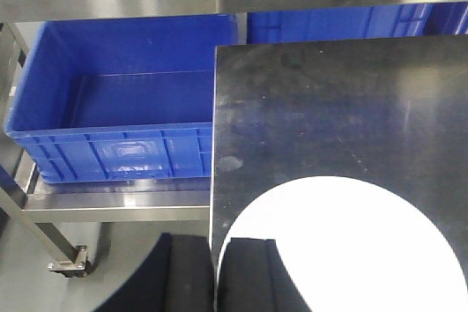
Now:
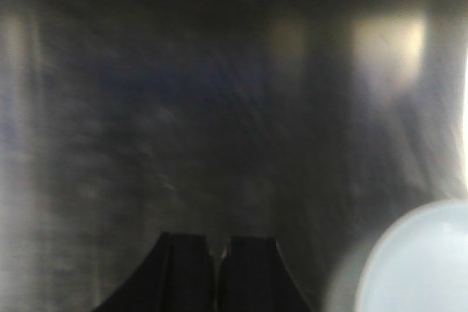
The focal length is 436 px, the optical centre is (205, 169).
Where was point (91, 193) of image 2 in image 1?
[313, 162]
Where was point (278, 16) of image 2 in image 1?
[439, 53]
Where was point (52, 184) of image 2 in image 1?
[288, 157]
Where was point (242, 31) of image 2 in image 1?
[412, 64]
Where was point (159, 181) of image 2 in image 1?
[358, 156]
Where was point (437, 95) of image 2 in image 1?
out of view
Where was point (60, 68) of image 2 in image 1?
[287, 93]
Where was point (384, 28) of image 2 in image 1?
out of view
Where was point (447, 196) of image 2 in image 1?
out of view
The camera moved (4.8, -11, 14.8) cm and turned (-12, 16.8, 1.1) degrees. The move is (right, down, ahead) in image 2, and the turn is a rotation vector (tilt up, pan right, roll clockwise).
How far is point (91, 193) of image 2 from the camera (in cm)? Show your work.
Same point in image 1: (313, 162)
Lens distortion: small
With the camera's turn undone = (313, 162) rotated by (12, -16.8, -1.1) degrees = (183, 69)
Shift in y = 69 - 193 = -124 px
Pixels from centre = 69 - 169 = -100 px
Depth = (focal length * move down - pixels from centre * move ahead) / shift = (436 * (-11) - (-100) * 14.8) / (-124) = (-4796 - (-1480)) / (-124) = -3316 / (-124) = 26.7 cm
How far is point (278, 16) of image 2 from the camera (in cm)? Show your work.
Same point in image 1: (439, 53)
Lens distortion: small
With the camera's turn undone = (439, 53) rotated by (12, -16.8, -1.1) degrees = (301, -37)
Shift in y = -37 - 16 = -53 px
Pixels from centre = -37 - 169 = -206 px
Depth = (focal length * move down - pixels from centre * move ahead) / shift = (436 * (-11) - (-206) * 14.8) / (-53) = (-4796 - (-3048.8)) / (-53) = -1747.2 / (-53) = 33.0 cm
